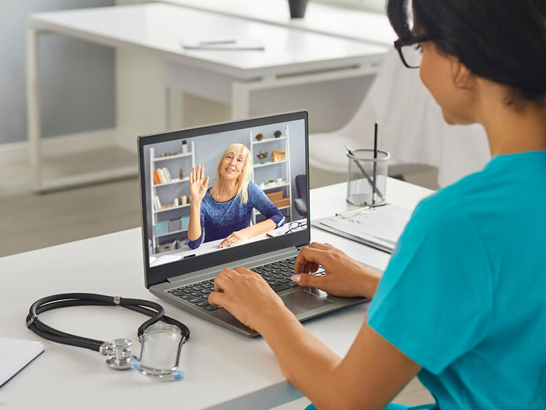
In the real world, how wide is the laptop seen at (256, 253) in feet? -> Approx. 1.3 feet
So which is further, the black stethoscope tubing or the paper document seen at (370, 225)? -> The paper document
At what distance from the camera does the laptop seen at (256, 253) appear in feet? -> Approx. 8.3 feet
